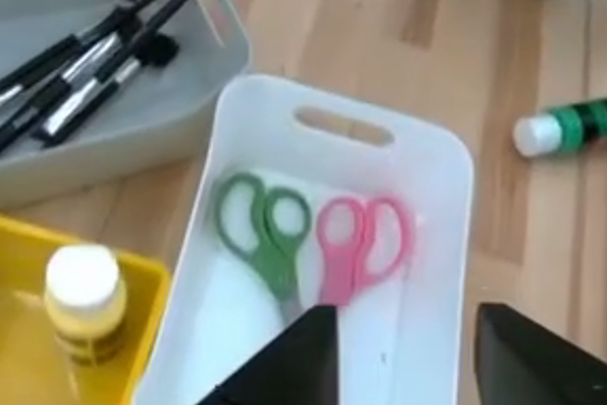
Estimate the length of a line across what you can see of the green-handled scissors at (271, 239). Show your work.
Real size ≈ 5.2 cm
Edges: (244, 261), (310, 209)
Size in the image = √((310 − 244)² + (261 − 209)²) = 84 px
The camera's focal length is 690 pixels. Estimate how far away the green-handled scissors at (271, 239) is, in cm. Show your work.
Depth = focal length × real size / size in the image = 690 × 5.2 / 84 = 42.7 cm
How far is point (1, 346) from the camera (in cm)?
34.0
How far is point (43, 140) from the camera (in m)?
0.387
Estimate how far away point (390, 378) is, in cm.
38.6
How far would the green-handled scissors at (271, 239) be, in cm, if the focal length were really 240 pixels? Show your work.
Depth = focal length × real size / size in the image = 240 × 5.2 / 84 = 14.9 cm
